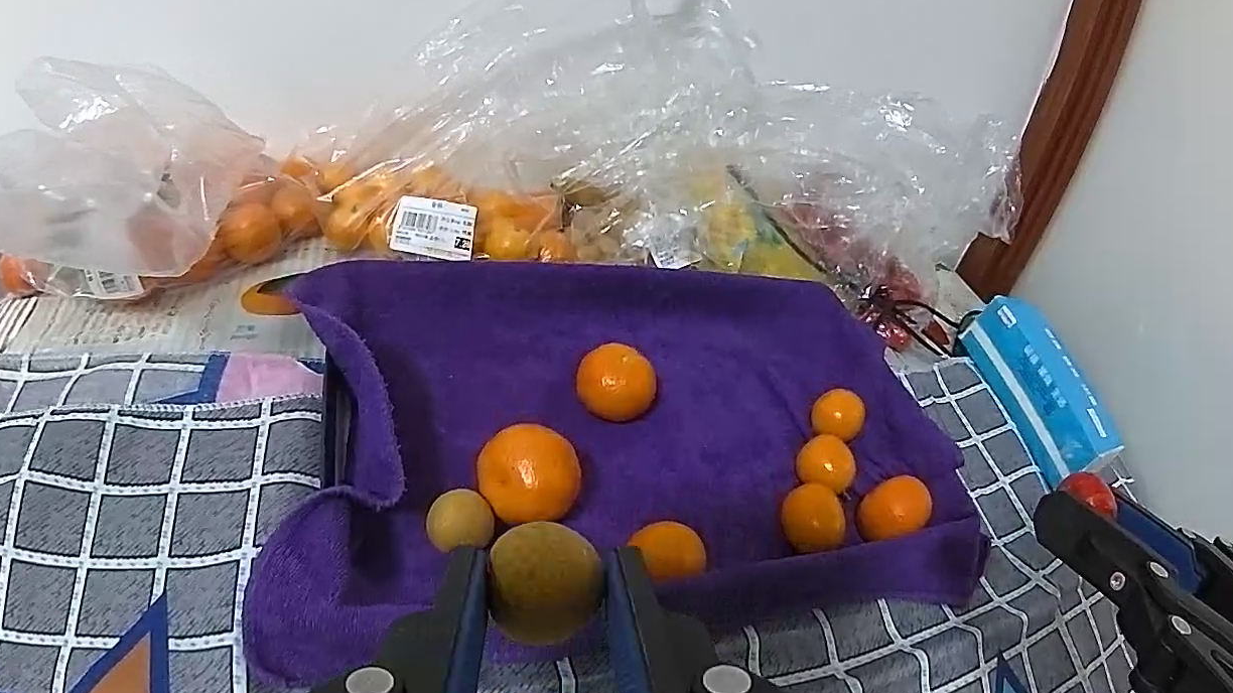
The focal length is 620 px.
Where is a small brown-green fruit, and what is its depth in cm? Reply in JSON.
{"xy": [457, 518], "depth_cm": 24.3}
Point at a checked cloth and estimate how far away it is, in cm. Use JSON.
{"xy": [80, 504], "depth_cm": 22.8}
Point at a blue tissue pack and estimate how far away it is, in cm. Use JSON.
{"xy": [1042, 384], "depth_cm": 35.4}
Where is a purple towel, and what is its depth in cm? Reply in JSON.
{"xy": [715, 351], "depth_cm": 38.0}
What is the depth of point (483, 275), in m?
0.344
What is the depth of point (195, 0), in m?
0.307
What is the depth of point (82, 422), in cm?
24.9
